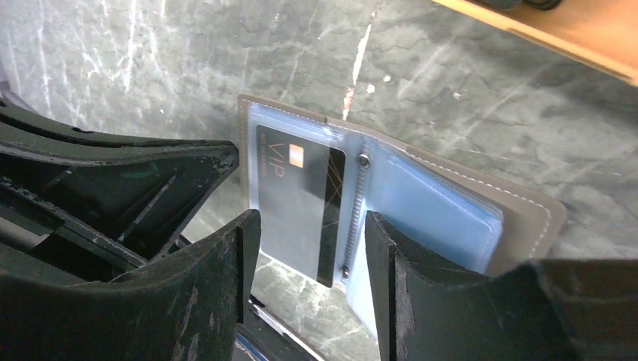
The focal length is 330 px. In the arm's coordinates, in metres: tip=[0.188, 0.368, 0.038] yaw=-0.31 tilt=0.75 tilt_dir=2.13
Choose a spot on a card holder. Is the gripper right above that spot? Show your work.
Card holder: pixel (445, 203)
Spot straight below the gripper: (341, 200)
Error right in the image ≈ 0.053 m
Error up in the image ≈ 0.018 m
Image right, in the arm's axes = (cos(yaw), sin(yaw)) = (cos(-0.31), sin(-0.31)) = (0.952, -0.305)
Image up, in the arm's axes = (-sin(yaw), cos(yaw)) = (0.305, 0.952)
Move = error right × image right + error up × image up = 0.053 × (0.952, -0.305) + 0.018 × (0.305, 0.952) = (0.056, 0.001) m
Goal = tip + move = (0.188, 0.368) + (0.056, 0.001) = (0.244, 0.369) m
Distance to move = √(0.056² + 0.001²) = 0.056 m
Lined up (within 0.02 m)? 0.056 ≥ 0.02, so no
